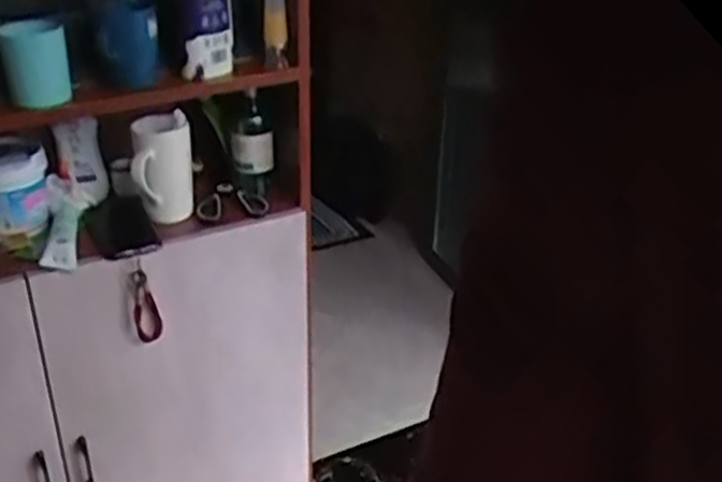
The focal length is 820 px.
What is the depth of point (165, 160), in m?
1.168
